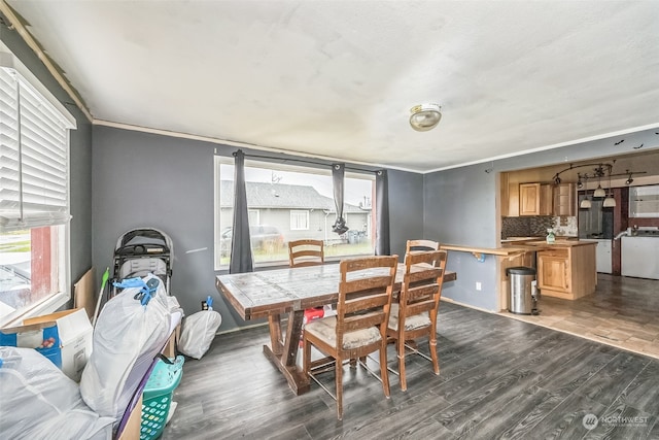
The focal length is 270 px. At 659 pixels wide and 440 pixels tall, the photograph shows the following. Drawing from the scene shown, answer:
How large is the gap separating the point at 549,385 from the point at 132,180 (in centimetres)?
423

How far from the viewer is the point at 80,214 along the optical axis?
234 centimetres

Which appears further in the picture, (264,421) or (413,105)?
(413,105)

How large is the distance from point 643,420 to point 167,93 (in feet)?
13.3

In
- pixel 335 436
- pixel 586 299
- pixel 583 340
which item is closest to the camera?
pixel 335 436

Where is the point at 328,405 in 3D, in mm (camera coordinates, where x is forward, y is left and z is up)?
(1992, 4, -1351)

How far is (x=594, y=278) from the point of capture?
16.8 feet

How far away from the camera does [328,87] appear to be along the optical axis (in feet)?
6.42

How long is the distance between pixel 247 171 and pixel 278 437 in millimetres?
2816

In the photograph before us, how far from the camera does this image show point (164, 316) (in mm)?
1313

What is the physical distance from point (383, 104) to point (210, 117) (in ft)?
5.26

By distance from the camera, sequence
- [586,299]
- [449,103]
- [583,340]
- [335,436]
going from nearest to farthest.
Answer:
[335,436] < [449,103] < [583,340] < [586,299]

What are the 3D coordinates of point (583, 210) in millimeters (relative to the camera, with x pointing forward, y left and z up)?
(6801, -6315, 231)

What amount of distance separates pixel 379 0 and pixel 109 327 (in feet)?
6.05

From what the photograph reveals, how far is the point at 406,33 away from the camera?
139 centimetres

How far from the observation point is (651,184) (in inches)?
235

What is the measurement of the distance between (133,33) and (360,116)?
1709 mm

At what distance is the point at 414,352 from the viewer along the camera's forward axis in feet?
9.06

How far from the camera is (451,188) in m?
4.73

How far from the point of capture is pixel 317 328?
220cm

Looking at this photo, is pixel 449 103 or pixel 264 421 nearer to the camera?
pixel 264 421

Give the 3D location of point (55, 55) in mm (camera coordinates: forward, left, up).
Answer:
(1615, 1621, 974)

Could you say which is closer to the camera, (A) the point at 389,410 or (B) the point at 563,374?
(A) the point at 389,410
